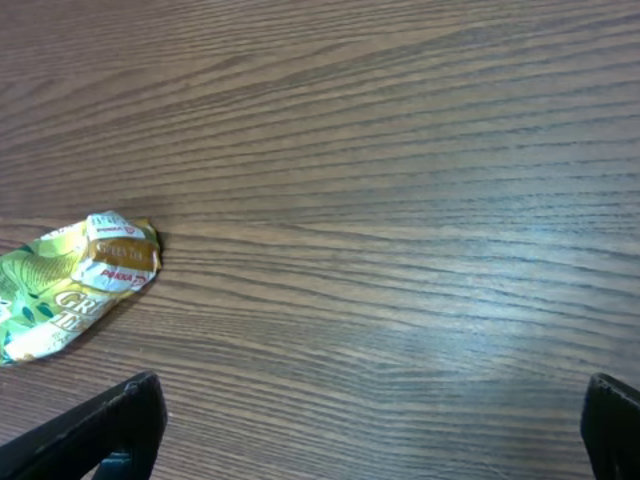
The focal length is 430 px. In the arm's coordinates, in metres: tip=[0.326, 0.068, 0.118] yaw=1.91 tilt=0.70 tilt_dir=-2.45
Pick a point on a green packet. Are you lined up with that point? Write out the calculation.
Green packet: at (30, 299)
Spot straight below the gripper: (443, 363)
Error right in the image ≈ -0.235 m
Error up in the image ≈ 0.031 m
Image right, in the arm's axes = (cos(yaw), sin(yaw)) = (cos(1.91), sin(1.91)) = (-0.333, 0.943)
Image up, in the arm's axes = (-sin(yaw), cos(yaw)) = (-0.943, -0.333)
Move = error right × image right + error up × image up = -0.235 × (-0.333, 0.943) + 0.031 × (-0.943, -0.333) = (0.049, -0.232) m
Goal = tip + move = (0.326, 0.068) + (0.049, -0.232) = (0.375, -0.164) m
Distance to move = √(0.049² + (-0.232)²) = 0.237 m
Lined up (within 0.02 m)? 0.237 ≥ 0.02, so no
